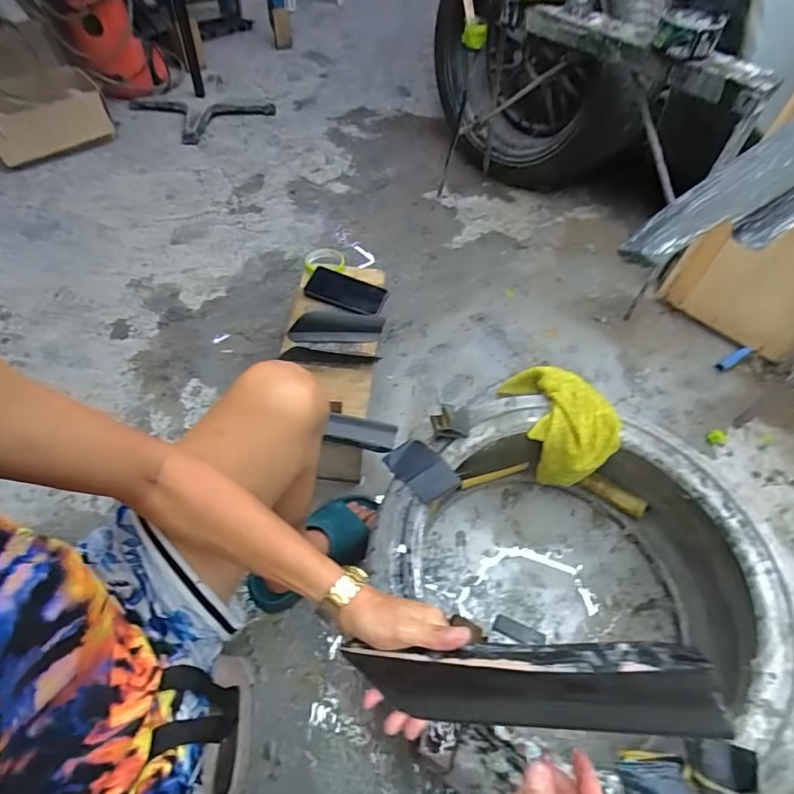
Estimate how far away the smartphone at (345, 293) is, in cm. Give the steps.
Edges: (308, 279), (383, 306)
Actual size across the line of sight ≈ 16.7 cm
Size in pixels = sqrt((383 - 308)^2 + (306 - 279)^2) = 80 px
Focal length ≈ 480 px
Depth = focal length * actual size / size in pixels = 480 * 16.7 / 80 = 100.2 cm
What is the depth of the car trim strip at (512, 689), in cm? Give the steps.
Edges: (358, 671), (718, 691)
Actual size across the line of sight ≈ 27.6 cm
Size in pixels = sqrt((718 - 358)^2 + (691 - 671)^2) = 361 px
Depth = focal length * actual size / size in pixels = 480 * 27.6 / 361 = 36.7 cm
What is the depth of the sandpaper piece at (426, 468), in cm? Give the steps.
Edges: (398, 446), (445, 496)
Actual size across the line of sight ≈ 10.5 cm
Size in pixels = sqrt((445 - 398)^2 + (496 - 446)^2) = 69 px
Depth = focal length * actual size / size in pixels = 480 * 10.5 / 69 = 73.0 cm
